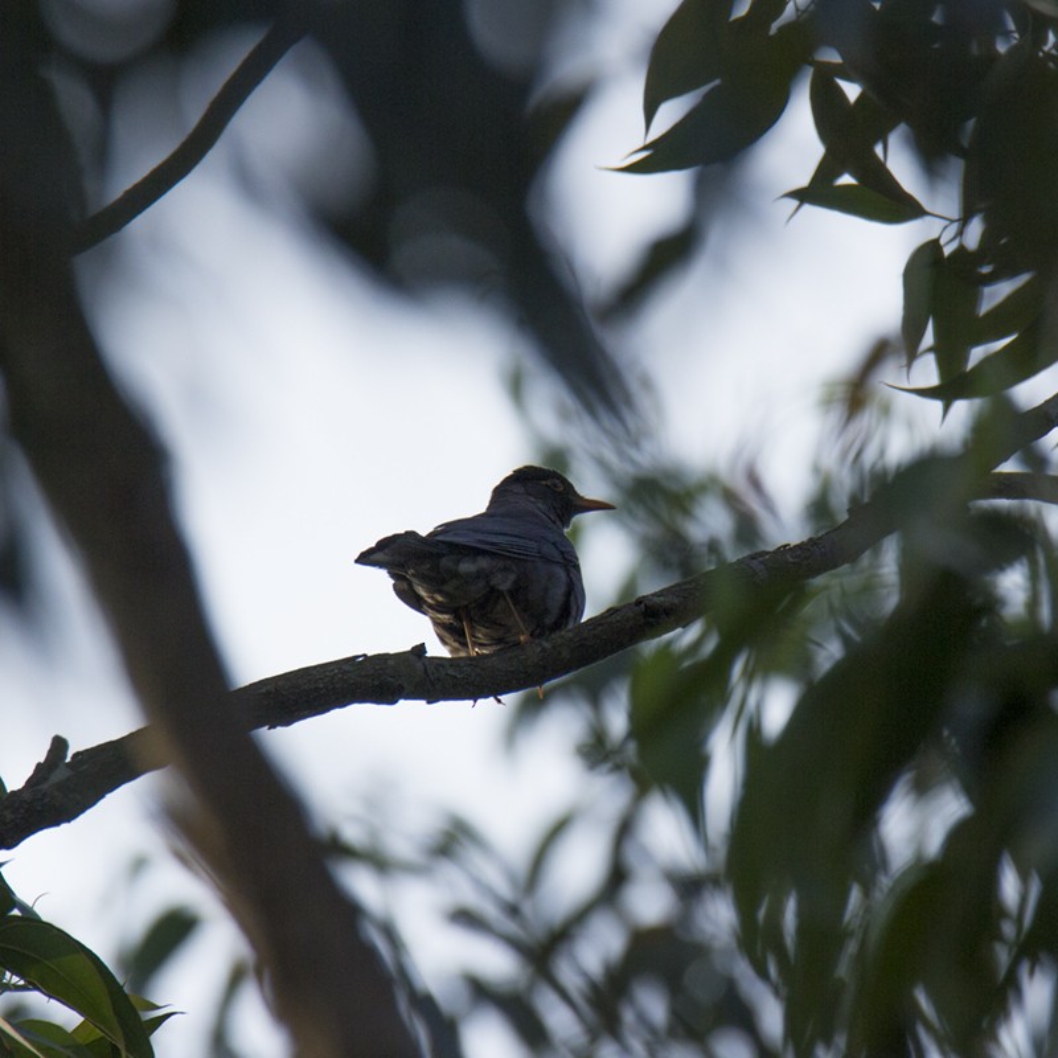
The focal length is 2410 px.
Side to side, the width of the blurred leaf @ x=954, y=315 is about 0.03 meters.
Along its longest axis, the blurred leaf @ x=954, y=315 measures 0.12 meters.
